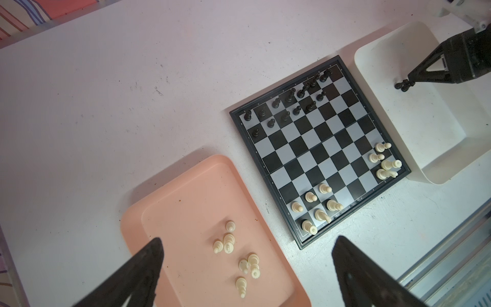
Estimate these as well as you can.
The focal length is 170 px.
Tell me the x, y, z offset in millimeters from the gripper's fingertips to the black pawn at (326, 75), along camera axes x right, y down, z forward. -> (156, -190, 238)
